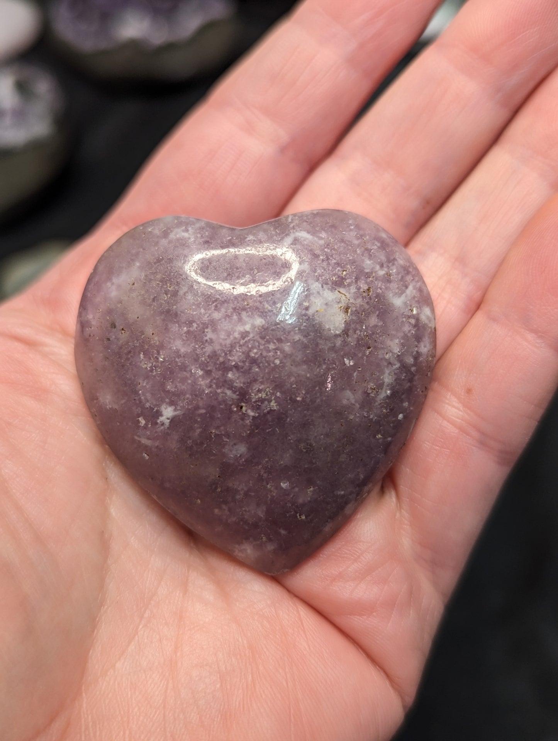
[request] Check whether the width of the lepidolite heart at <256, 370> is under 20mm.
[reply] no
